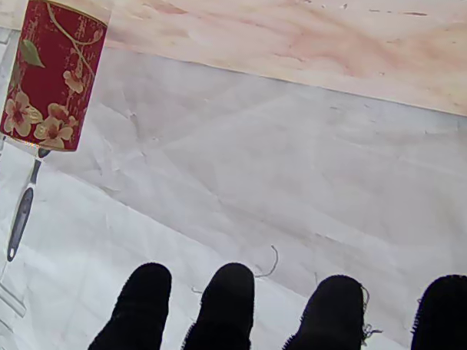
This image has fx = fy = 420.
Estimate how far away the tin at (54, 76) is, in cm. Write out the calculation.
True span ≈ 9.2 cm
Edges: (14, 66), (92, 86)
Apparent span = √((92 − 14)² + (86 − 66)²) = 81 px
Depth = focal length × true span ÷ apparent span = 420 × 9.2 ÷ 81 = 47.7 cm
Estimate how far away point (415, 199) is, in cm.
45.3
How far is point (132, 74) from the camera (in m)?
0.656
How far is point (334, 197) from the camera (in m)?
0.493
